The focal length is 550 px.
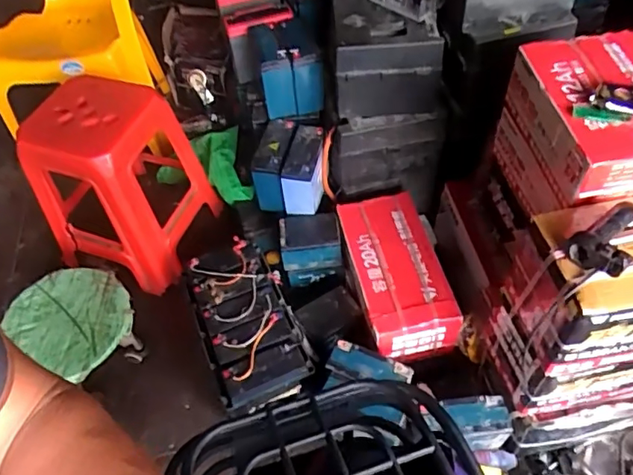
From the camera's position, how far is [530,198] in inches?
40.98

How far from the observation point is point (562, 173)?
90.0 centimetres

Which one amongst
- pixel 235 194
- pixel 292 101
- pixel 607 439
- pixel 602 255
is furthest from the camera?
pixel 235 194

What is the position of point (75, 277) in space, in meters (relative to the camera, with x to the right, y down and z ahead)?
(-0.613, 0.101, 1.374)

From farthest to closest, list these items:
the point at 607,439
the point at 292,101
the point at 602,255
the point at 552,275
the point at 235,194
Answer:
the point at 235,194 > the point at 292,101 > the point at 607,439 > the point at 552,275 > the point at 602,255

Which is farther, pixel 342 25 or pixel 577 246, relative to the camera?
pixel 342 25

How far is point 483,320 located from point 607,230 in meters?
0.45

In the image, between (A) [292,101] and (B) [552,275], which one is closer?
(B) [552,275]

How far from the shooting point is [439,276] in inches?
50.13

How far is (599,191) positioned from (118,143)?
99.7 cm

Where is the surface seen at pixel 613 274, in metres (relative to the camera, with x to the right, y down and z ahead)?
(0.413, 0.051, 0.767)

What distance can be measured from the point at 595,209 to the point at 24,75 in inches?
56.76

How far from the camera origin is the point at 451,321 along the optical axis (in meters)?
1.21

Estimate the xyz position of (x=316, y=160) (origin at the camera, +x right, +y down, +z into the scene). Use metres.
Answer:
(-0.001, -0.184, 1.301)

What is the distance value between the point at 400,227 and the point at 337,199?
0.21 metres

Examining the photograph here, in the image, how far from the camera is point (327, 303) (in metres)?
1.33

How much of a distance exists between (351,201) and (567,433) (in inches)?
28.45

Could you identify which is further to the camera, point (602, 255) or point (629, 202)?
point (629, 202)

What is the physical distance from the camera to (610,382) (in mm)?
1002

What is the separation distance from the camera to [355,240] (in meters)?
1.34

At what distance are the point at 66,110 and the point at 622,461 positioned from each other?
1.46 meters

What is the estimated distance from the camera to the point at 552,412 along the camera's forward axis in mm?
1068

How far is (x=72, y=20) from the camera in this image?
1656 mm
